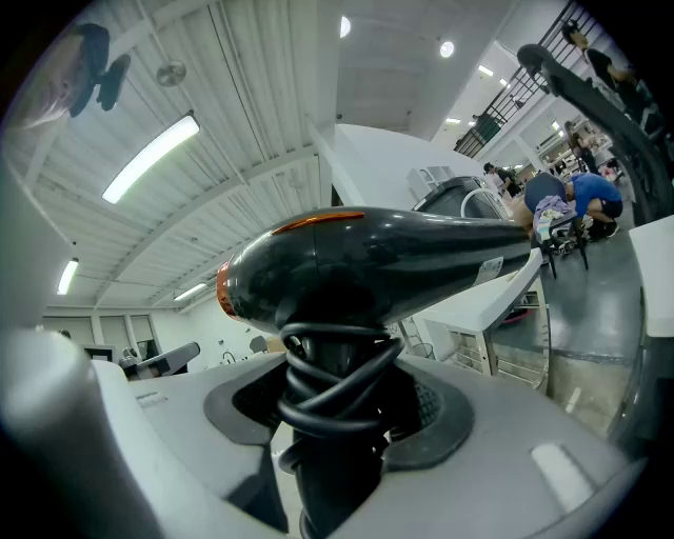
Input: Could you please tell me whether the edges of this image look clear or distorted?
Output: The edges look distorted, with strong fisheye curving and dark corners.
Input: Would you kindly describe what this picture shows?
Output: A wide-angle view shows a dark hair dryer with its black cord wrapped around the handle, held up close in a large bright indoor space with people in the background.
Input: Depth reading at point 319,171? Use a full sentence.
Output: The scene depth at point 319,171 is 210.6 cm.
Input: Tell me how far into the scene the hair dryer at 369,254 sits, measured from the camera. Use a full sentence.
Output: The image puts the hair dryer at 369,254 at a depth of 7.5 cm.
